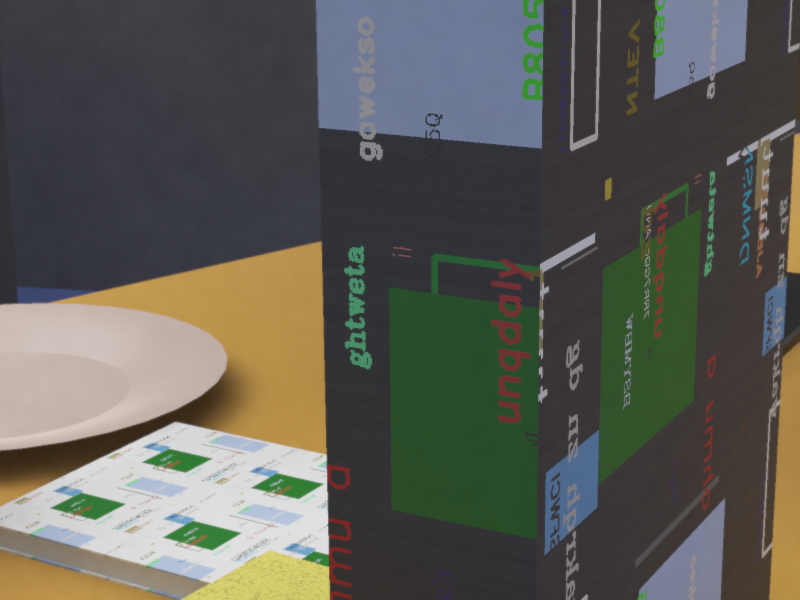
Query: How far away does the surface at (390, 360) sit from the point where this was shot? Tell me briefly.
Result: Its depth is about 44.4 cm.
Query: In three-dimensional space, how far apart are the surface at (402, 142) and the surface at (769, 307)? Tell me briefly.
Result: Estimated: 21.3 cm.
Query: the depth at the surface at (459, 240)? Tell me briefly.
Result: I'd estimate 42.5 cm.
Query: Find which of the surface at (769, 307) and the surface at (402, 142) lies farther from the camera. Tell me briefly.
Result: The surface at (769, 307), I'd say.
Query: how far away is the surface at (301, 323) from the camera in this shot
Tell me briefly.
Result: I'd say 106.4 cm.
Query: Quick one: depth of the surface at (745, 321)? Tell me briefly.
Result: 57.1 cm, roughly.
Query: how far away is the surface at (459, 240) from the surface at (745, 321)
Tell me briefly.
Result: Looks like 17.7 cm.
